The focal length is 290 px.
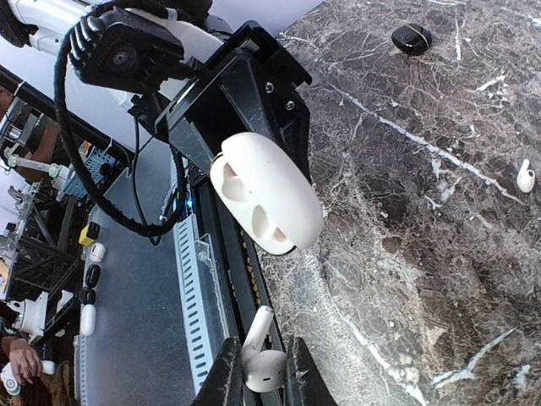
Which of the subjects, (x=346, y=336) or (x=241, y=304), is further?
(x=241, y=304)

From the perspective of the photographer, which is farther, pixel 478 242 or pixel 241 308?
pixel 241 308

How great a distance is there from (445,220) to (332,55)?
304 mm

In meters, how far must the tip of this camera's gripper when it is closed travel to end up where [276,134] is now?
0.097

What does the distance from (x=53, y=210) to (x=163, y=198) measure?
12.358 ft

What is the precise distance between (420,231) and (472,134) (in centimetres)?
10.8

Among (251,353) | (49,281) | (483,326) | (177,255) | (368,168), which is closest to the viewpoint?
(251,353)

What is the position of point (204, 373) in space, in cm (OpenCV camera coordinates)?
(-6.4, 18.8, 28.0)

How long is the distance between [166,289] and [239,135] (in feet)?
1.088

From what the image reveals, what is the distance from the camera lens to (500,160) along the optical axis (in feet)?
0.623

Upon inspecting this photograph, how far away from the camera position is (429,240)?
0.684ft

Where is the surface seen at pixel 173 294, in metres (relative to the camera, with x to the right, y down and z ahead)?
(-0.120, 0.123, 0.368)

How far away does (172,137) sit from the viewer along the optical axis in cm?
16.9

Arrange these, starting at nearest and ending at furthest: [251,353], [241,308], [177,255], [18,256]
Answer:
[251,353]
[241,308]
[177,255]
[18,256]

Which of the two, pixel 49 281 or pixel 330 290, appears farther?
pixel 49 281

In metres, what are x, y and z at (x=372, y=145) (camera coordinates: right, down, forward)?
(0.114, -0.060, 0.283)

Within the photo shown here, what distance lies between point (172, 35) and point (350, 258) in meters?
0.219

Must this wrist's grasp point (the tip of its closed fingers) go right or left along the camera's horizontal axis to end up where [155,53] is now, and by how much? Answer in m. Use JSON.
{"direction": "left", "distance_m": 0.050}

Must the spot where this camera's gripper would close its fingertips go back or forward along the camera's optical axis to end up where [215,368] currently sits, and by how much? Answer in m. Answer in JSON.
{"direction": "back", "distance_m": 0.021}

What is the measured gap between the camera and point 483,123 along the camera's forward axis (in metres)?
0.210

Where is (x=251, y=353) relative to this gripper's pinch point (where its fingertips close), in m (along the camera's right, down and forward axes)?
(-0.004, -0.003, -0.008)

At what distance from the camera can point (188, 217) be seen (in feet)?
1.383

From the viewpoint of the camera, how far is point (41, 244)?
8.360ft

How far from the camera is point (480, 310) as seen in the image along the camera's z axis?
0.523ft

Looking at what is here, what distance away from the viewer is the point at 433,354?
168 millimetres

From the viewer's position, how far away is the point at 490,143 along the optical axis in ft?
0.657

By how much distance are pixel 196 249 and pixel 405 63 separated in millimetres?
360
